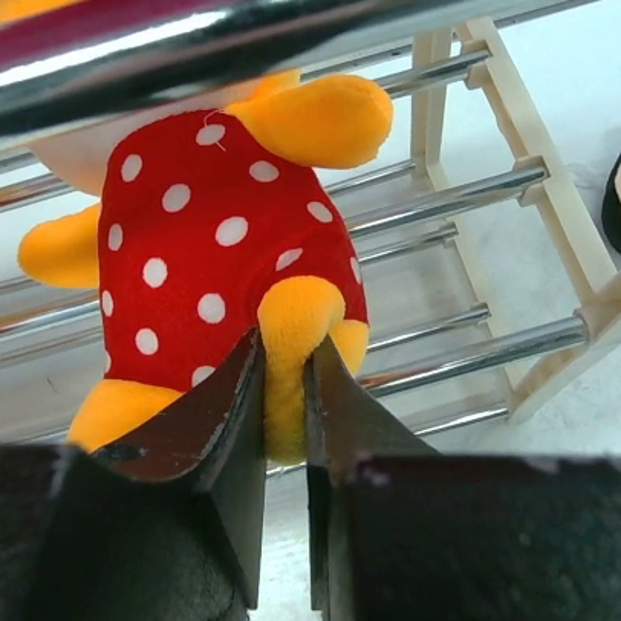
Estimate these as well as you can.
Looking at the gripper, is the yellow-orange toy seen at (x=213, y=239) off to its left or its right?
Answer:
left
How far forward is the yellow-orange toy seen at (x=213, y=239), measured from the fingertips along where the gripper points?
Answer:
2.2 cm
